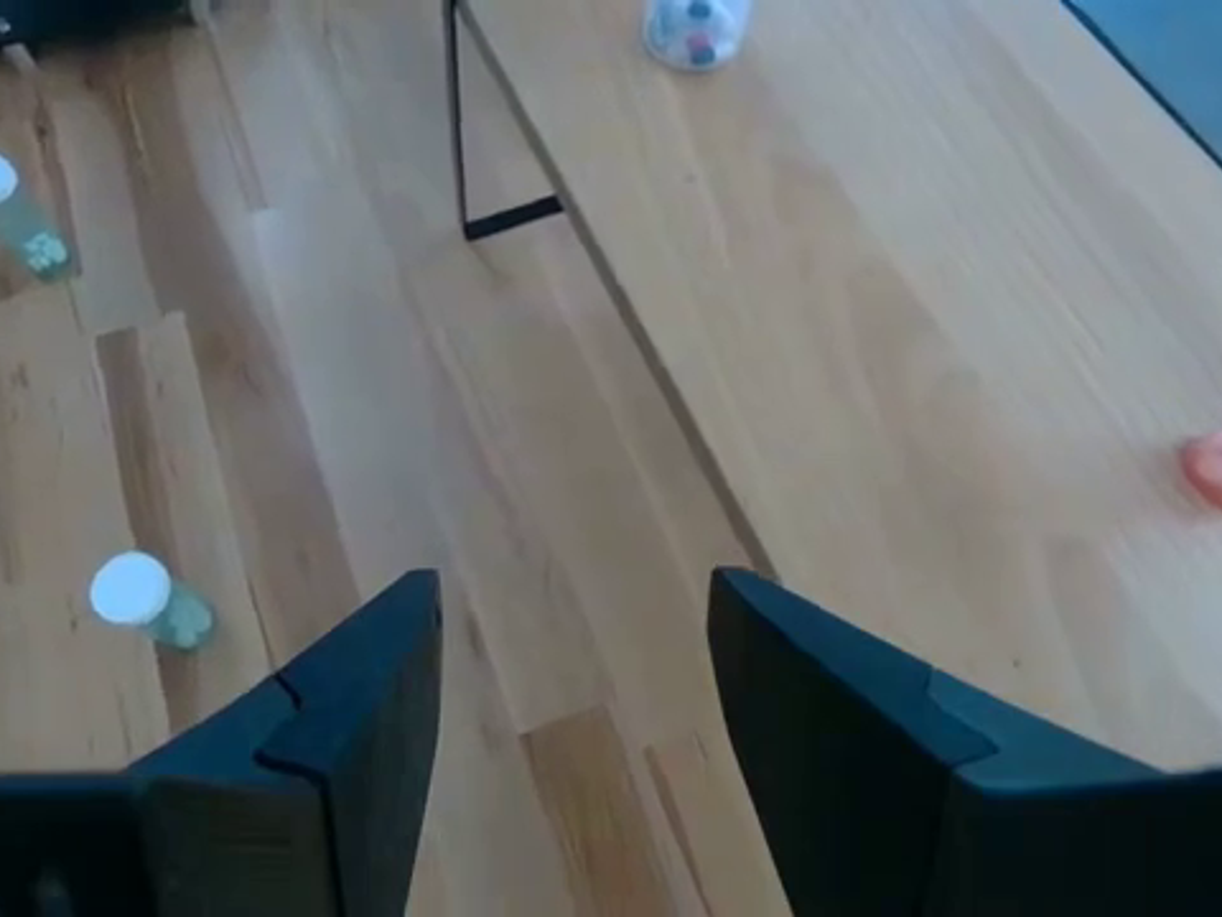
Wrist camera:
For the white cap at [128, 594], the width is 26 millimeters.
